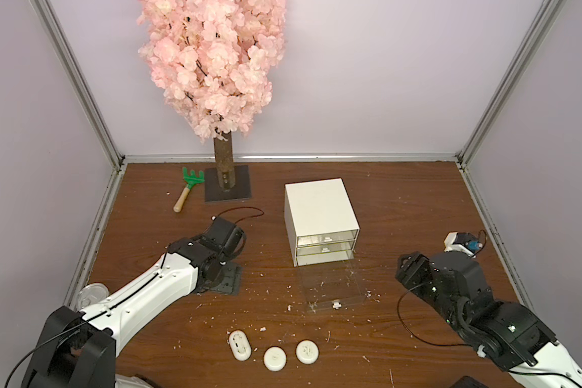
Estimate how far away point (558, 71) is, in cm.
98.0
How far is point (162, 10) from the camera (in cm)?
68.3
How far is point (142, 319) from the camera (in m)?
0.507
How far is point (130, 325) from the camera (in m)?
0.481
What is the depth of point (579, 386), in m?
0.445
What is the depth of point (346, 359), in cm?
83.0
